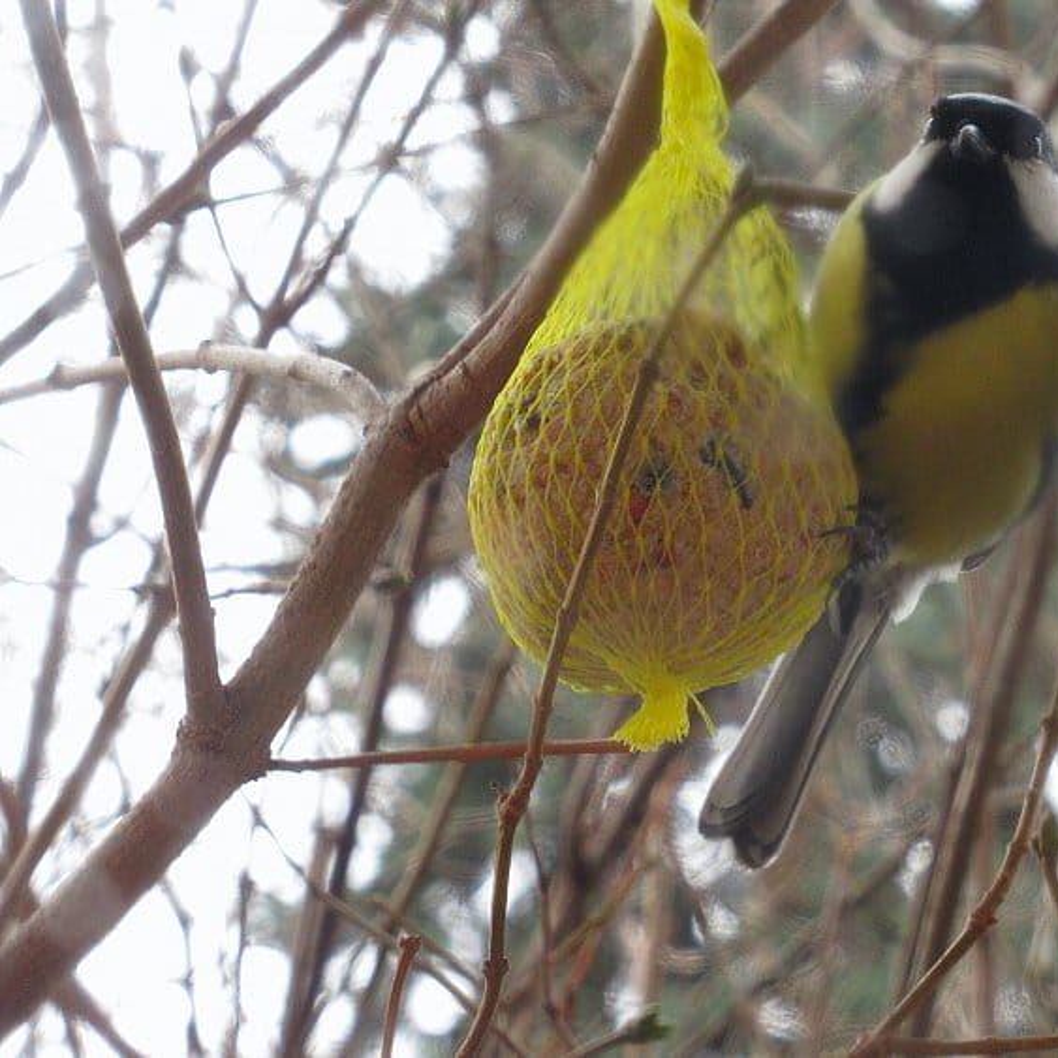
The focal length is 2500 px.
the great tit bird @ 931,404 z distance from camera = 39.0 cm
